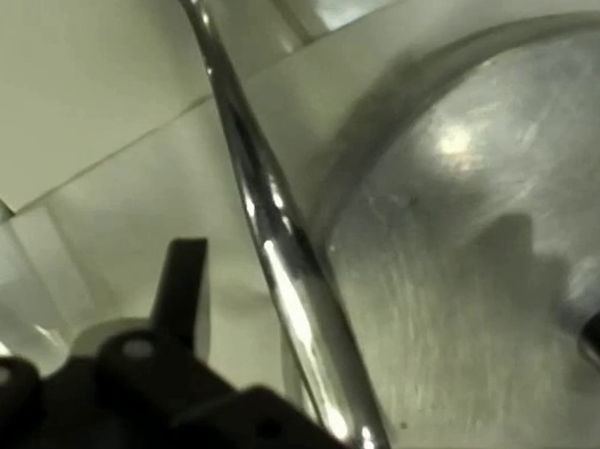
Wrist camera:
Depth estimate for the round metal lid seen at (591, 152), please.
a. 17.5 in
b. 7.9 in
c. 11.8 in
b
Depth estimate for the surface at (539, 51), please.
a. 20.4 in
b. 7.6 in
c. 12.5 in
b
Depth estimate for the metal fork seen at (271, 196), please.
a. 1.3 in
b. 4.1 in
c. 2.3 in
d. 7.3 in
d
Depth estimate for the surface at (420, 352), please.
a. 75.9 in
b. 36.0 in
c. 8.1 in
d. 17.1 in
c
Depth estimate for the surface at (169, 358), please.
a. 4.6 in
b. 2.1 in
a
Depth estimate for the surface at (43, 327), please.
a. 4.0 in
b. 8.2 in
b
